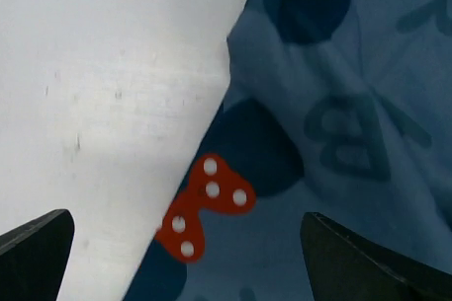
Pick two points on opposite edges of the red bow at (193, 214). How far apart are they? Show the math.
Actual size ≈ 7.3 cm
Opposite edges: (163, 245), (236, 172)
Size in pixels = sqrt((236 - 163)^2 + (245 - 172)^2) = 103 px
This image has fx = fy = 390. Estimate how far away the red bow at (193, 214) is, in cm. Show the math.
Depth = focal length * actual size / size in pixels = 390 * 7.3 / 103 = 27.6 cm
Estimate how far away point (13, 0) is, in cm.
25.5
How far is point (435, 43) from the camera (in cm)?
24.6
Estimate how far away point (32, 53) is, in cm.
26.0
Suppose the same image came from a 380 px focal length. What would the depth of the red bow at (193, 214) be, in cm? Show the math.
Depth = focal length * actual size / size in pixels = 380 * 7.3 / 103 = 26.9 cm
